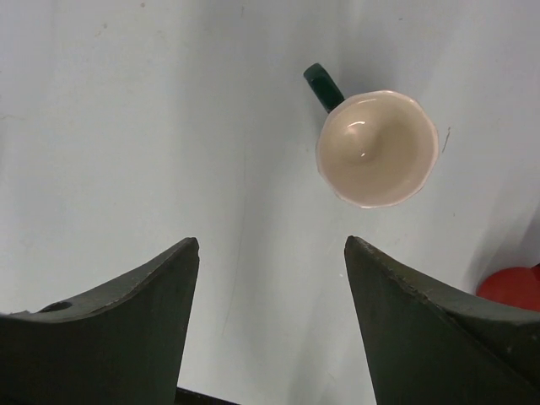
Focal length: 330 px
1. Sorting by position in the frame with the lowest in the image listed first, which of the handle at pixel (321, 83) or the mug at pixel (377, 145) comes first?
The mug.
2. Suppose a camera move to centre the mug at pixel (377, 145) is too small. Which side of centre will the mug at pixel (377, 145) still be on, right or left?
Right.
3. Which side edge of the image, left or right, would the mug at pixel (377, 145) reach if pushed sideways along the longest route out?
Left.
